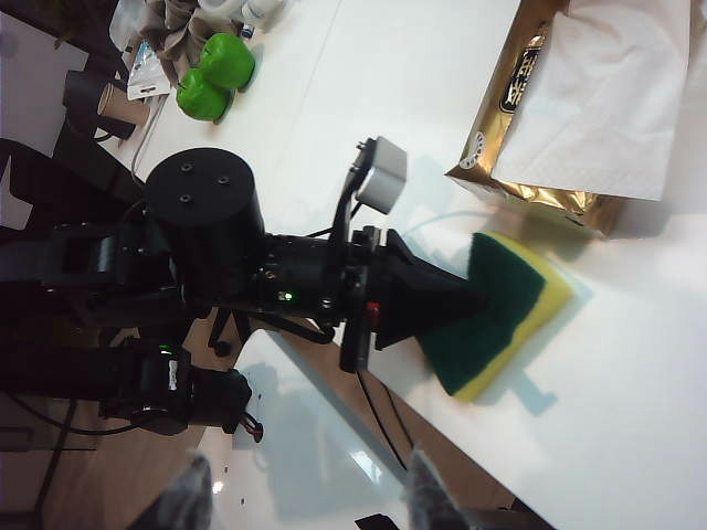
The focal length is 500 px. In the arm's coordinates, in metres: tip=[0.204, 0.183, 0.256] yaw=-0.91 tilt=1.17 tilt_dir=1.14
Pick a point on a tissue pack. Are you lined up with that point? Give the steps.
Tissue pack: at (574, 99)
Going straight down, the gripper lands at: (706, 479)
Error right in the picture: about -0.003 m
Error up in the picture: about 0.190 m
Picture right, in the arm's axes = (cos(yaw), sin(yaw)) = (cos(-0.91), sin(-0.91)) = (0.614, -0.790)
Picture up, in the arm's axes = (-sin(yaw), cos(yaw)) = (0.790, 0.614)
Move = error right * picture right + error up * picture up = -0.003 * (0.614, -0.790) + 0.190 * (0.790, 0.614) = (0.148, 0.119) m
New position = tip + move = (0.204, 0.183) + (0.148, 0.119) = (0.352, 0.302) m
Distance to move = sqrt(0.148^2 + 0.119^2) = 0.190 m
Lined up (within 0.02 m)? 0.190 >= 0.02, so no
